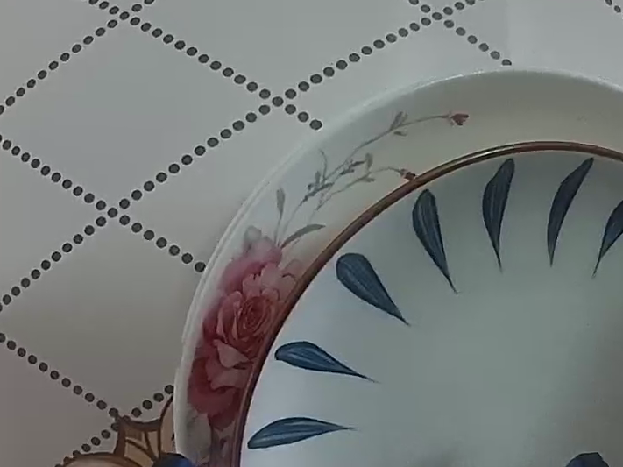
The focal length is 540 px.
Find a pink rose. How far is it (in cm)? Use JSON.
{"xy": [253, 286], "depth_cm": 12.1}
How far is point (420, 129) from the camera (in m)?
0.12
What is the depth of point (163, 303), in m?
0.16
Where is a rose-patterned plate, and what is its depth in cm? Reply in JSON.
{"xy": [399, 136], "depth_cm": 12.3}
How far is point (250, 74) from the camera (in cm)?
15.4
